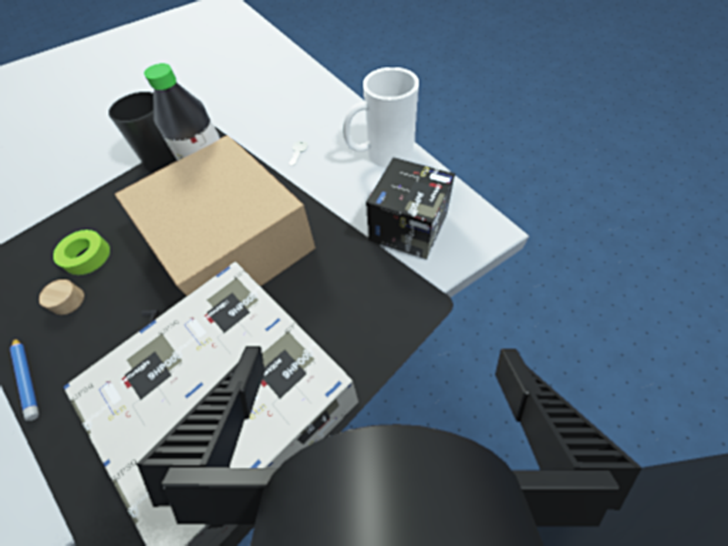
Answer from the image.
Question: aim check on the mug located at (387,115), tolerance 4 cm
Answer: No.

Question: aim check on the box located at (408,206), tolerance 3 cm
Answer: No.

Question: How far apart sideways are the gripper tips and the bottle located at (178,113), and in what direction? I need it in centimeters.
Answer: Left 21.7 cm.

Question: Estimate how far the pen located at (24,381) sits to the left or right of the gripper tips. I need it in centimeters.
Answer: Left 35.8 cm.

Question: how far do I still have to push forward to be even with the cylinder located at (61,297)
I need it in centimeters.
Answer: 23.3 cm.

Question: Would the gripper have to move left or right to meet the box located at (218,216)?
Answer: Left.

